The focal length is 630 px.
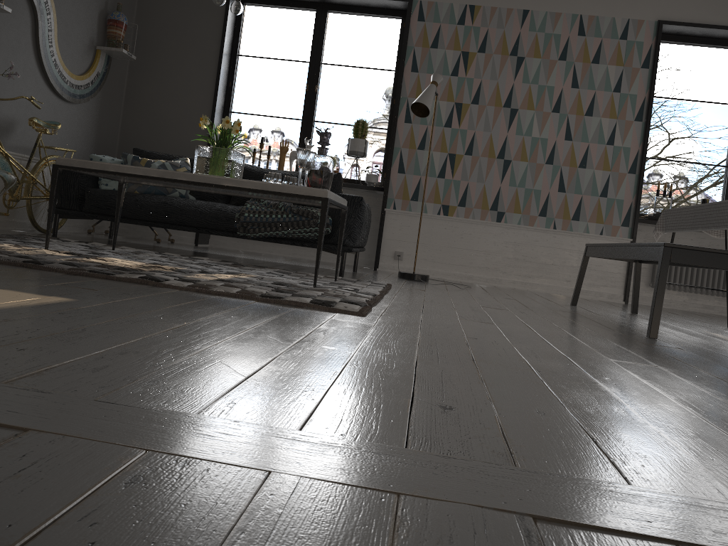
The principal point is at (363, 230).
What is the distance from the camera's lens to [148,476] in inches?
27.8

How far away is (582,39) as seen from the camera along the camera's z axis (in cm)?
587

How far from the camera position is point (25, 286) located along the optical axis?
2.03 metres

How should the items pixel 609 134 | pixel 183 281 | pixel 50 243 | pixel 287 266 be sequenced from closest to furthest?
pixel 183 281
pixel 50 243
pixel 287 266
pixel 609 134

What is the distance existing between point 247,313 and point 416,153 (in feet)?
13.7

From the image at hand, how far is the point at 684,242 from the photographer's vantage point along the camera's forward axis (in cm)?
600

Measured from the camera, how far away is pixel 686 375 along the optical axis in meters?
1.97

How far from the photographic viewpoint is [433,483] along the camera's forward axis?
792 mm

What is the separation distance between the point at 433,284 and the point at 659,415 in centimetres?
346

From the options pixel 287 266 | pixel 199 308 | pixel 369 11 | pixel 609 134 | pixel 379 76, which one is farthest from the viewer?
pixel 379 76

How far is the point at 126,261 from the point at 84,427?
2.56m

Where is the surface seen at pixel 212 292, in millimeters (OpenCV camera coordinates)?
(-592, 244, 2455)

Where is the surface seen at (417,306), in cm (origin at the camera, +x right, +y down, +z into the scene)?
(26, 37, 302)

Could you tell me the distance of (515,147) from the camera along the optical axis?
19.4 feet

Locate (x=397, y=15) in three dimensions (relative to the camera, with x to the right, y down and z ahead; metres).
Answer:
(0.33, -2.14, 6.25)

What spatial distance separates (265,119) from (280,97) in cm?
160

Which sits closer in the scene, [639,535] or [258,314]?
[639,535]

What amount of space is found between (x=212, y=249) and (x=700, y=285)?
4.61 m

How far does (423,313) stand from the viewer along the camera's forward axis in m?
2.75

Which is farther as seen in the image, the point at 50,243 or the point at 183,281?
the point at 50,243

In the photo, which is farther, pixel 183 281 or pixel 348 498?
pixel 183 281

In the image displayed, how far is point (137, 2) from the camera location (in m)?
6.34

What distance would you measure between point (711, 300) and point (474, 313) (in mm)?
4011
